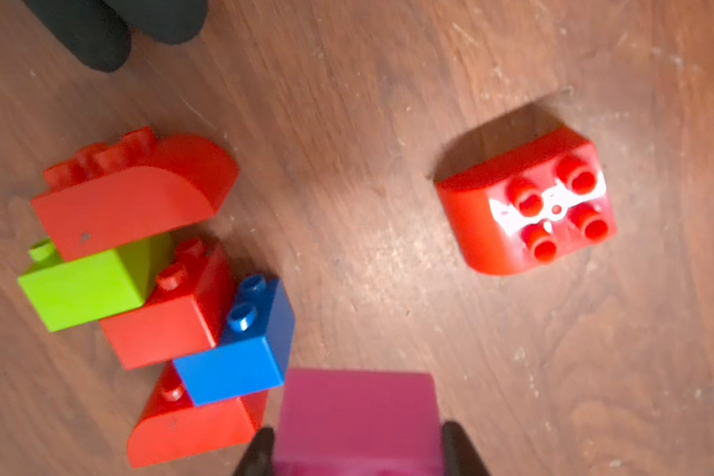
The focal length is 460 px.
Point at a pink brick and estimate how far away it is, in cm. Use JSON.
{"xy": [359, 446], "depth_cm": 8.1}
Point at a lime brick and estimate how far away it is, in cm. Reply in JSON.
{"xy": [96, 287], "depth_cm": 14.0}
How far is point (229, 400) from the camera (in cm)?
15.7
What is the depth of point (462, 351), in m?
0.191
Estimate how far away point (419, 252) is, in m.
0.174
